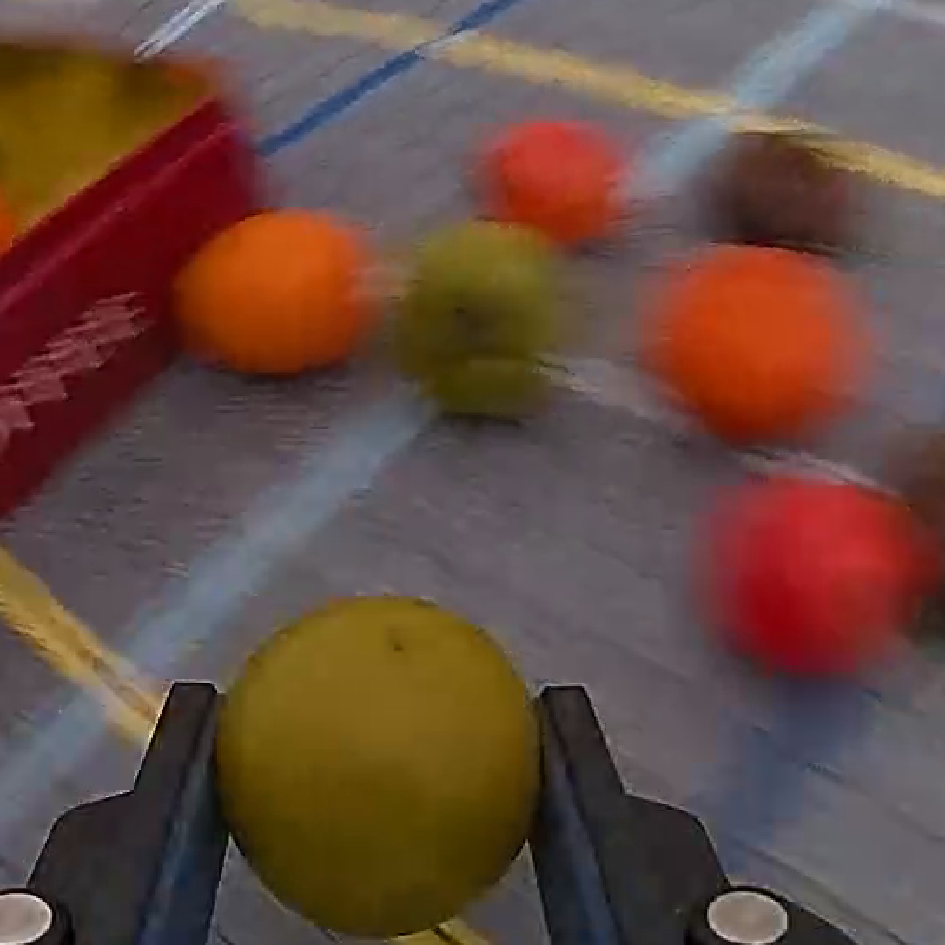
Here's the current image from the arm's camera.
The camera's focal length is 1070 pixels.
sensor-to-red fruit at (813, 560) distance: 149 millimeters.
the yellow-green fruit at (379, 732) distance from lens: 95 millimeters.
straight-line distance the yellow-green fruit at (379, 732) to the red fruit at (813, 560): 84 millimeters.
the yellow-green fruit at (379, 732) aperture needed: 31 millimeters.
